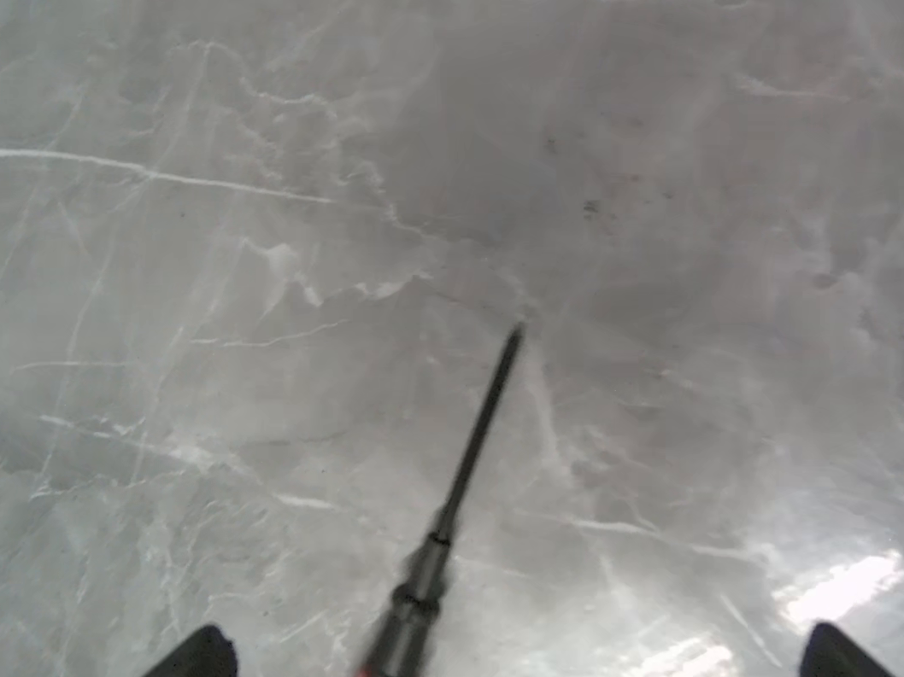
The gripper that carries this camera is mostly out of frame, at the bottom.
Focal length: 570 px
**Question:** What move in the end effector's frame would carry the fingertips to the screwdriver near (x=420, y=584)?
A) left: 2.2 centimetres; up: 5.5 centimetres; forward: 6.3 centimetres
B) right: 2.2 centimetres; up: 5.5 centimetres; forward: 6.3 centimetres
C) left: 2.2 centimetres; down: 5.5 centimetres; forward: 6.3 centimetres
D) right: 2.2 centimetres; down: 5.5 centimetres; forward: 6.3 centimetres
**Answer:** C) left: 2.2 centimetres; down: 5.5 centimetres; forward: 6.3 centimetres

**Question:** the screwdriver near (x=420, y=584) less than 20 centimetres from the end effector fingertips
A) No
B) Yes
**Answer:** B) Yes

